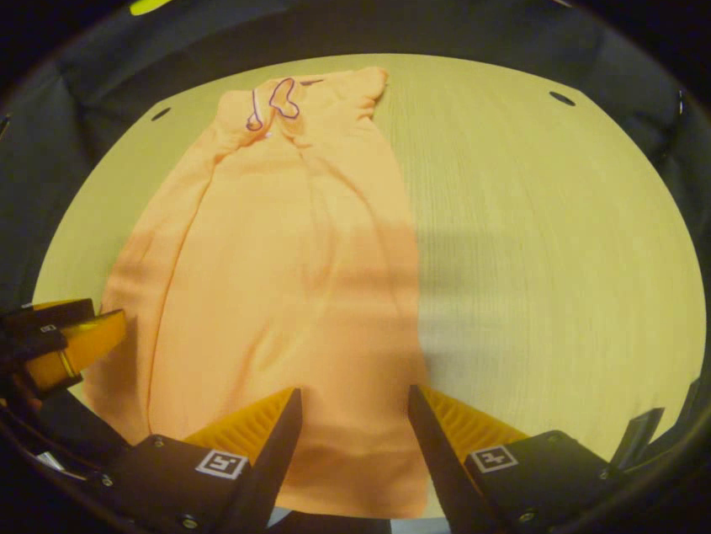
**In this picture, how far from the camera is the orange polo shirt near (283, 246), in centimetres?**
~18.3 cm

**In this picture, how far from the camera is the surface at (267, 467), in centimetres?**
~6.8 cm

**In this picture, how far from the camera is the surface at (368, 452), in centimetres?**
~12.0 cm

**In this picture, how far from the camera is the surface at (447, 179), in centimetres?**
~20.0 cm

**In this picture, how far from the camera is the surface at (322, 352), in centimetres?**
~15.0 cm

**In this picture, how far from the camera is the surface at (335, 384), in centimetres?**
~14.1 cm

